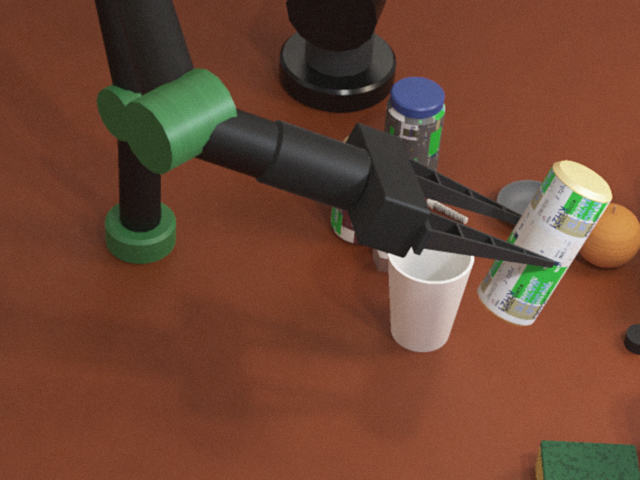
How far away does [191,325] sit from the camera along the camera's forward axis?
71.97 inches

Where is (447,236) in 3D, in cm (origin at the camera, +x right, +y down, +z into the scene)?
(9.6, -0.3, 132.1)

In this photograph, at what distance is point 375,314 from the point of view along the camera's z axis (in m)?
1.86

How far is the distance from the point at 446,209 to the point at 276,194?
0.634ft

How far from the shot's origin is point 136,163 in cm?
180.9

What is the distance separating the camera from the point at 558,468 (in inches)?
65.52

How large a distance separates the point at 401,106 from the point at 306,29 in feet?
0.60

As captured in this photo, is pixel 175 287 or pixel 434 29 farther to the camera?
pixel 434 29

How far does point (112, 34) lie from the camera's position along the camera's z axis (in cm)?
172.0

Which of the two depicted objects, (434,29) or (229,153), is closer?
(229,153)

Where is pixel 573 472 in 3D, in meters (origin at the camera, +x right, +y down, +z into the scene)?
(0.241, 0.221, 1.662)

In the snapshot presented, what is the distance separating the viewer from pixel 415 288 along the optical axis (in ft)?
5.72

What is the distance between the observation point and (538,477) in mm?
1690

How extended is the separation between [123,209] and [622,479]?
0.60m

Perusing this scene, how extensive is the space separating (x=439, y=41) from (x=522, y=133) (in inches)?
7.80

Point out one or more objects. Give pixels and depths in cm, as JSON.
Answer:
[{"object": "cup", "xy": [426, 301], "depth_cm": 175.5}, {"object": "bolt", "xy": [447, 211], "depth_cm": 197.0}]

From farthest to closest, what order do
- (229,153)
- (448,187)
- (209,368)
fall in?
(209,368) > (448,187) > (229,153)

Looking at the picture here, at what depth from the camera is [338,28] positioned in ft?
6.64
